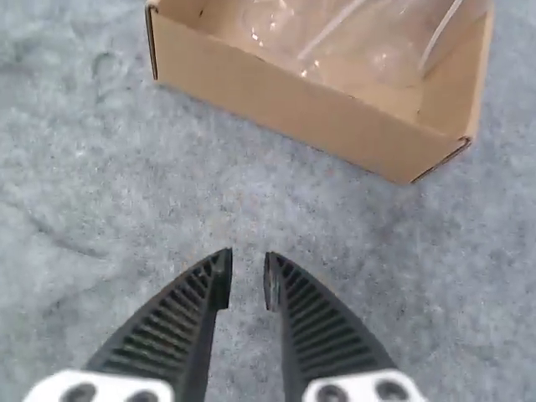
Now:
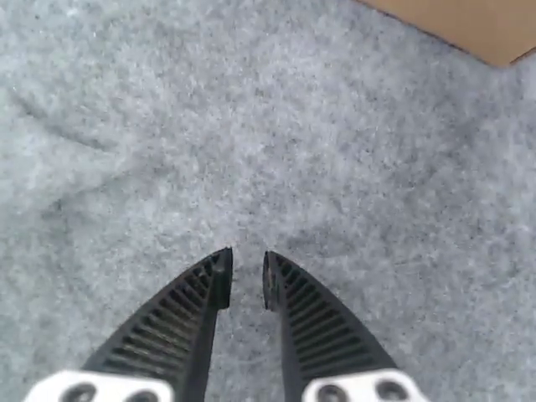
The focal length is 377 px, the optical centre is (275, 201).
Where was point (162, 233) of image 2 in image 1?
hidden
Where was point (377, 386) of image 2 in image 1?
on the gripper
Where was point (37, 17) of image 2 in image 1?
[52, 157]
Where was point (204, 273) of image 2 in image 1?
on the gripper
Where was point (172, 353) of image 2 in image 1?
on the gripper
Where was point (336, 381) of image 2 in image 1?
on the gripper
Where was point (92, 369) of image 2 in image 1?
on the gripper
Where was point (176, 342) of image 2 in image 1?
on the gripper
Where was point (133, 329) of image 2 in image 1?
on the gripper
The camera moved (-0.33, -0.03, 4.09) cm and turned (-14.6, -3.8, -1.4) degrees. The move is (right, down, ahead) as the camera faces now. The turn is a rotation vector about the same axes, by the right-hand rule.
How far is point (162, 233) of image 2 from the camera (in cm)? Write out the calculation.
Match in image 1: hidden, so can't triangulate
Depth by eye ~ 17.0 cm
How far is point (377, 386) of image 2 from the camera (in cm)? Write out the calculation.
Match in image 1: it moves with the camera, so can't triangulate
Depth by eye ~ 7.7 cm
